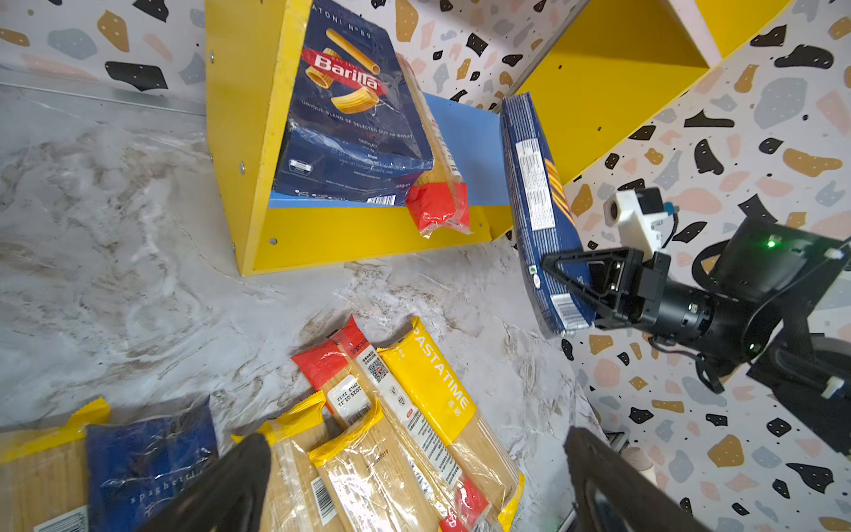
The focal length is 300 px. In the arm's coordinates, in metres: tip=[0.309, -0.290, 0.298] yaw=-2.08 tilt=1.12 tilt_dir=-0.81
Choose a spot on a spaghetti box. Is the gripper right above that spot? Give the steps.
Spaghetti box: pixel (356, 152)
Going straight down, the gripper lands at: (267, 477)
Error right in the image ≈ -0.016 m, after correcting for the viewing angle (in raw pixels, the point is right of the landing spot)
Error up in the image ≈ 0.210 m
Image right, in the arm's axes = (cos(yaw), sin(yaw)) = (cos(-2.08), sin(-2.08)) = (-0.487, -0.873)
Image up, in the arm's axes = (-sin(yaw), cos(yaw)) = (0.873, -0.487)
Move = error right · image right + error up · image up = -0.016 · (-0.487, -0.873) + 0.210 · (0.873, -0.487) = (0.191, -0.088) m
New position = tip + move = (0.309, -0.290) + (0.191, -0.088) = (0.500, -0.378) m
Length of the move = √(0.191² + (-0.088)²) = 0.210 m
Lined up (within 0.02 m)? 0.210 ≥ 0.02, so no
